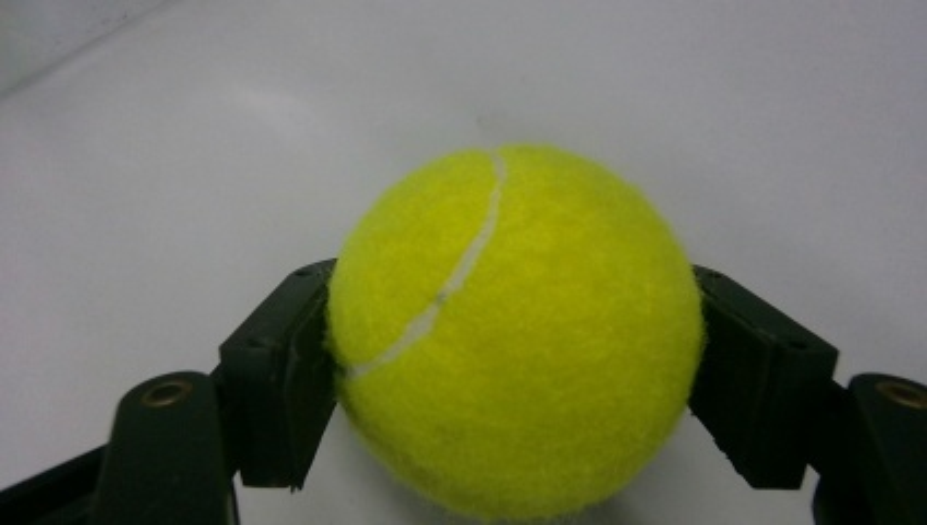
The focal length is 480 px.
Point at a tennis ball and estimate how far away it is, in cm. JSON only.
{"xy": [517, 311], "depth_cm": 6.3}
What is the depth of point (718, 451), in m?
0.11
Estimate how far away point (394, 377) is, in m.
0.07
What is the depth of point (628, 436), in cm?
6.7
